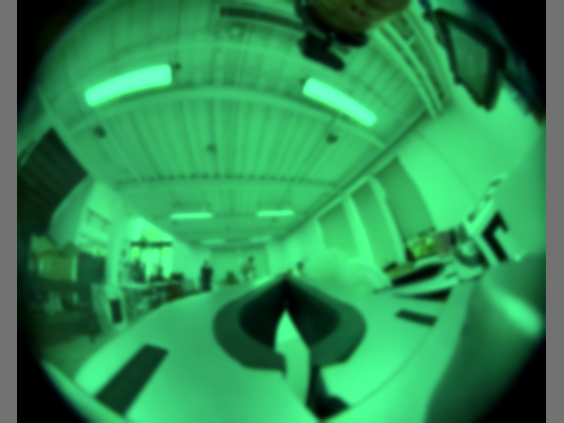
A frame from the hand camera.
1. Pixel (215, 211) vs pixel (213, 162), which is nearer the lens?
pixel (213, 162)
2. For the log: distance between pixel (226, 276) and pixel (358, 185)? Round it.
6.4 m
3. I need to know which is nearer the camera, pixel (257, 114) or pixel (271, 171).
pixel (257, 114)
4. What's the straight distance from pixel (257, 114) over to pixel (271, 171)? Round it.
1.3 m
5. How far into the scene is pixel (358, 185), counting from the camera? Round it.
3.1 m
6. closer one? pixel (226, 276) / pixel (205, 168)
pixel (205, 168)
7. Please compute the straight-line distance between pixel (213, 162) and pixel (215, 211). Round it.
2.1 m
